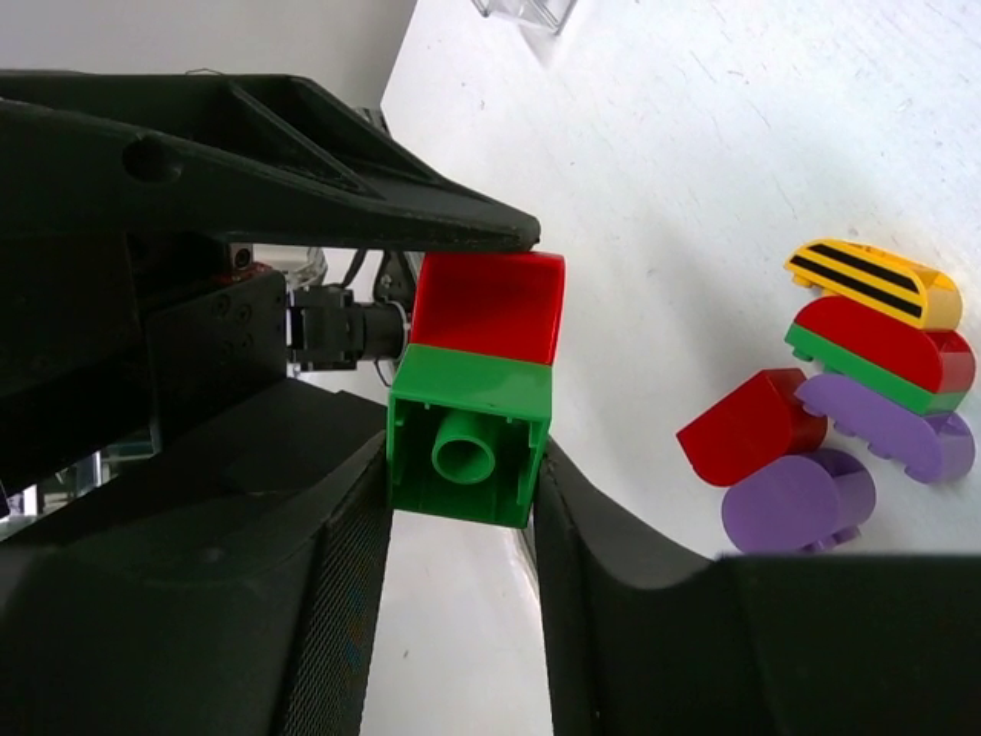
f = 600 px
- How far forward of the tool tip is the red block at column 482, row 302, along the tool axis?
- 1.6 centimeters
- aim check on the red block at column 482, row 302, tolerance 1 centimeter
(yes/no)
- No
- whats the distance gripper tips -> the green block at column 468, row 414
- 2.9 centimeters
